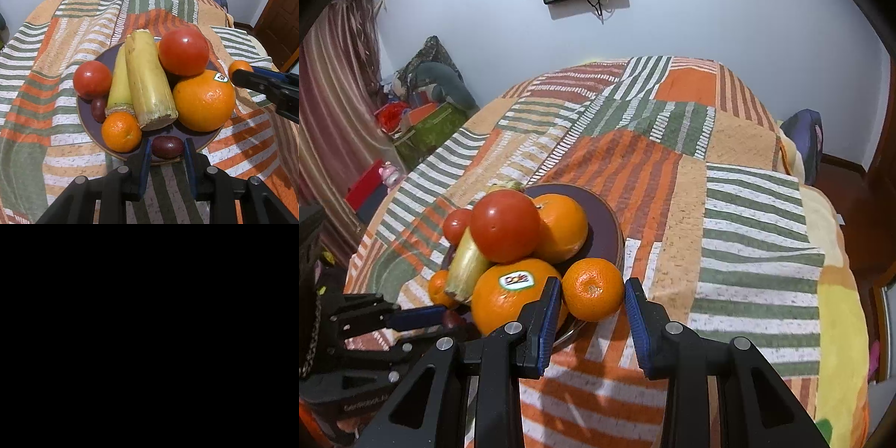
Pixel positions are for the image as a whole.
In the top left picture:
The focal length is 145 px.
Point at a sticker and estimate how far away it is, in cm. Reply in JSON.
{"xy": [220, 77], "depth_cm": 12.9}
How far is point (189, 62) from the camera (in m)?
0.120
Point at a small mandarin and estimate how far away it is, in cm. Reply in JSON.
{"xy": [121, 131], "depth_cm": 11.4}
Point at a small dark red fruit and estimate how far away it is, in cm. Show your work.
Location: (167, 147)
Edge pixels: (167, 135), (167, 159)
Apparent span = 159 − 135 = 24 px
True span ≈ 2.0 cm
Distance = focal length × true span / apparent span = 145 × 2.0 / 24 = 12.1 cm
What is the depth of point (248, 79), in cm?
12.7
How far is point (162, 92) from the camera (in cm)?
12.2
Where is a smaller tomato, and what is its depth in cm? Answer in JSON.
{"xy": [92, 78], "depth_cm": 13.2}
